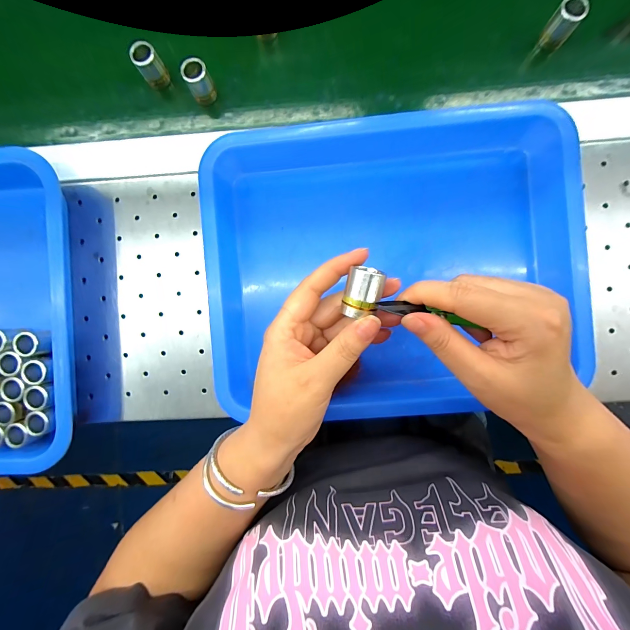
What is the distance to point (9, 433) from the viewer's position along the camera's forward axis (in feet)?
0.90

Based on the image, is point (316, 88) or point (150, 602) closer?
point (150, 602)

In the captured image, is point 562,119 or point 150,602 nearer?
point 150,602

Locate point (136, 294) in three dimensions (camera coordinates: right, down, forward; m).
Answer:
(-0.182, -0.021, 0.299)

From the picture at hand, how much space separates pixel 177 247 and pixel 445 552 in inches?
12.93

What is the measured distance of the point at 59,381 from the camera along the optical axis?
10.76 inches

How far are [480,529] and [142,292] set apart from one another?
1.124 feet

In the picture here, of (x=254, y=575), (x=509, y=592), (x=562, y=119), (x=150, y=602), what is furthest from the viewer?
(x=562, y=119)

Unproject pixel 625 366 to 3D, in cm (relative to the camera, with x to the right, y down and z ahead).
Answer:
(29.5, 4.9, 27.9)

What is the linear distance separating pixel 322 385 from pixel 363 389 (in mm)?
116

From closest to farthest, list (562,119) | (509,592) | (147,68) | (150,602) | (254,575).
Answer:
(509,592) < (254,575) < (150,602) < (562,119) < (147,68)

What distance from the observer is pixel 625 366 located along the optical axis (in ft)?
0.91

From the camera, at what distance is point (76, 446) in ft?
3.12

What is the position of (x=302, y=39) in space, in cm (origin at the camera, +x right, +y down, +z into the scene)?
(-1.4, -29.0, 30.8)

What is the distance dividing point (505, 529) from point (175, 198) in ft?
1.25

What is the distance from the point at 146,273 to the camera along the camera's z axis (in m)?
0.30

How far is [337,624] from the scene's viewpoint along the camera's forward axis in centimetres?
15.9

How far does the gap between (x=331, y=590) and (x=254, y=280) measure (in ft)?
0.78

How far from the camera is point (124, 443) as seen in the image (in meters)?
1.00

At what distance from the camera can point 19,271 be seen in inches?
15.05

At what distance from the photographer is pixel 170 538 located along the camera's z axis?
0.715 feet

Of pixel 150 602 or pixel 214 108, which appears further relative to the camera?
pixel 214 108

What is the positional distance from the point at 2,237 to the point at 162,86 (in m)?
0.29
